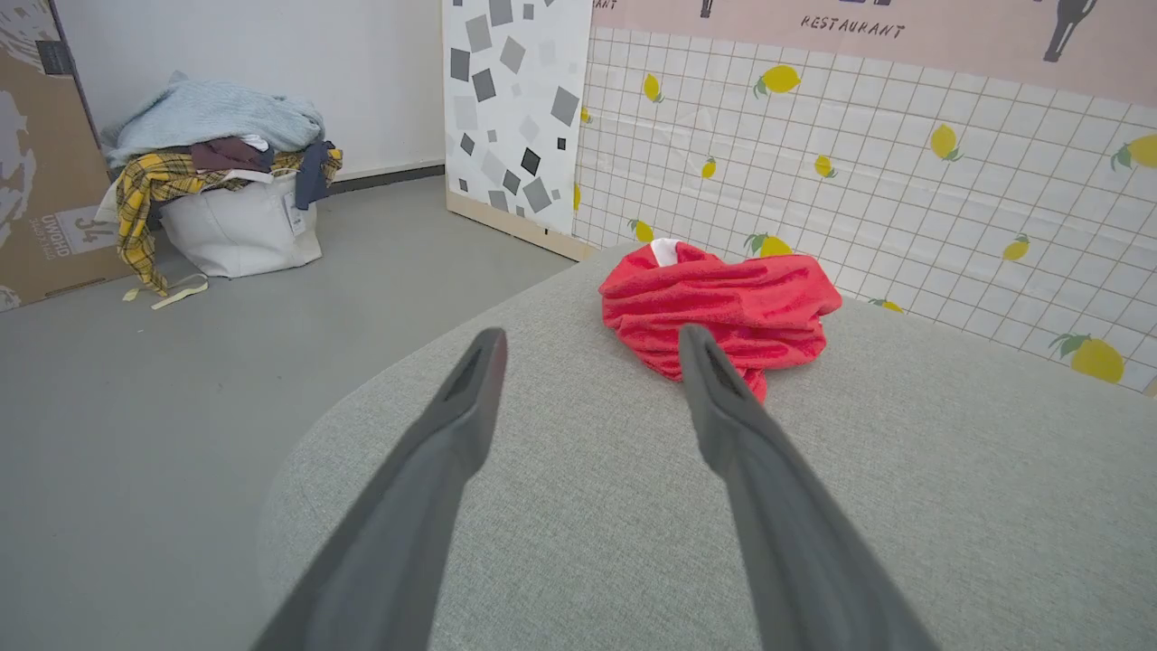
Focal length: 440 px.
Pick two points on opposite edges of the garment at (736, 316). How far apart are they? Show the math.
Physical span ≈ 17.4 cm
Edges: (603, 283), (825, 339)
Span in the image = √((825 − 603)² + (339 − 283)²) = 229 px
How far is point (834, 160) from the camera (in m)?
0.858
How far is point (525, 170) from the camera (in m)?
1.313
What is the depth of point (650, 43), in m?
0.971
